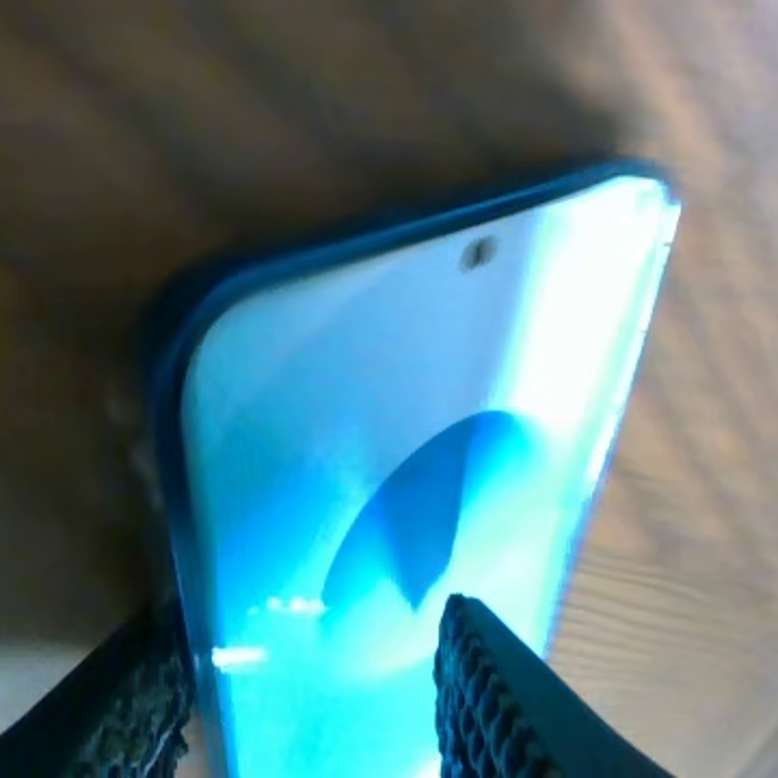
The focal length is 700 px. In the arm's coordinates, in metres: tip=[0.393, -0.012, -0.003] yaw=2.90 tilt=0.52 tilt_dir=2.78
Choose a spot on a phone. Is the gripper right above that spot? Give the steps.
Phone: pixel (390, 377)
Going straight down, the gripper lands at: (283, 606)
Error right in the picture ≈ 0.015 m
Error up in the picture ≈ 0.034 m
Picture right, in the arm's axes = (cos(yaw), sin(yaw)) = (cos(2.90), sin(2.90)) = (-0.971, 0.239)
Picture up, in the arm's axes = (-sin(yaw), cos(yaw)) = (-0.239, -0.971)
Move = error right × picture right + error up × picture up = 0.015 × (-0.971, 0.239) + 0.034 × (-0.239, -0.971) = (-0.023, -0.029) m
Goal = tip + move = (0.393, -0.012) + (-0.023, -0.029) = (0.370, -0.041) m
Length of the move = √((-0.023)² + (-0.029)²) = 0.037 m
Lined up (within 0.02 m)? 0.037 ≥ 0.02, so no
